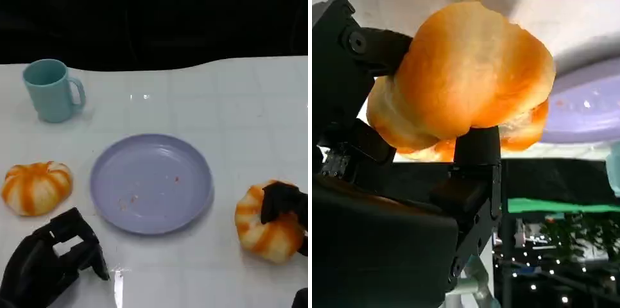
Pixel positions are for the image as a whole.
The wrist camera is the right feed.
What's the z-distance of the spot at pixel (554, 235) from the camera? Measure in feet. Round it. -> Around 13 ft.
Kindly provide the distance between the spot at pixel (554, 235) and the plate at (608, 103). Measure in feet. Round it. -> Around 14 ft.
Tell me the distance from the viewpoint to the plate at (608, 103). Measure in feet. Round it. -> Around 1 ft.
